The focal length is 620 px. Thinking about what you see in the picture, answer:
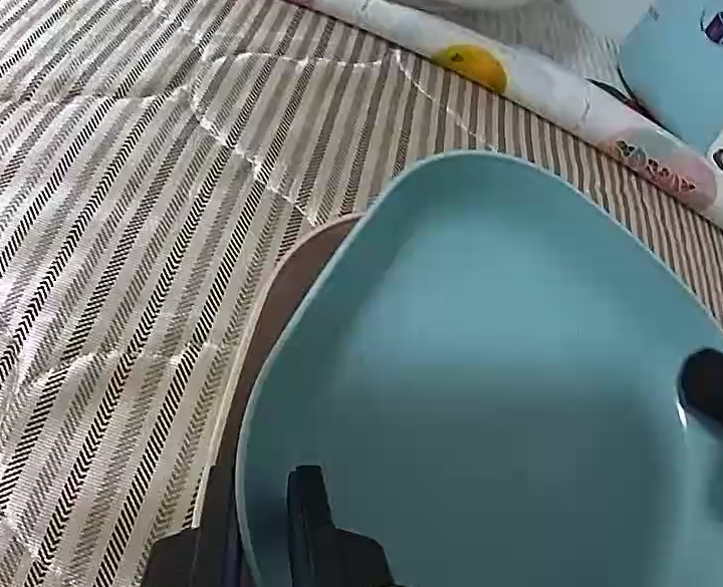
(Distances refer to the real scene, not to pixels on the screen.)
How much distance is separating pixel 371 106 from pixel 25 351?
0.17 metres

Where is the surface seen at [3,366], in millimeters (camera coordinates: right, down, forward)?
(-94, 19, 142)

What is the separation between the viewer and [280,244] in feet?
0.65

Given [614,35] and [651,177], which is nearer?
[651,177]

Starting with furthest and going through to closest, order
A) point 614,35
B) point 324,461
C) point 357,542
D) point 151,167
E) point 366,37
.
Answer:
point 614,35
point 366,37
point 151,167
point 324,461
point 357,542

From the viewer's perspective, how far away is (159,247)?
0.593 feet

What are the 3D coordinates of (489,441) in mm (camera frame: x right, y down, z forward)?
(34, 38, 156)

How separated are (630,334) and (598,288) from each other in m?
0.02

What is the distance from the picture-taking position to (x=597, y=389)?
17.2 cm

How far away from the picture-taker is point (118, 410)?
15.0 cm

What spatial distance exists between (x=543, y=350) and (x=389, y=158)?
107 millimetres

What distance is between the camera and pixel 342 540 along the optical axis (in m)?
0.09

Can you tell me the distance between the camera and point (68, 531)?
5.06 inches

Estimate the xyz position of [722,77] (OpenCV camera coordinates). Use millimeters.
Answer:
(223, -131, 312)

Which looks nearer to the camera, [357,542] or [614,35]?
[357,542]

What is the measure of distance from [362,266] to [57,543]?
0.10 metres

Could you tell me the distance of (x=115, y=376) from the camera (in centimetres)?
15.5

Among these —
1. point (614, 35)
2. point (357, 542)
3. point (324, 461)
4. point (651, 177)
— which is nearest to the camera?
point (357, 542)

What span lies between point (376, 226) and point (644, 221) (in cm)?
21.0

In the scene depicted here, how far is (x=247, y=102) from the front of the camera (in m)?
0.23

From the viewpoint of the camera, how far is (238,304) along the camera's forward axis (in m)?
0.18

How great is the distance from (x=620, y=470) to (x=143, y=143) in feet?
0.61
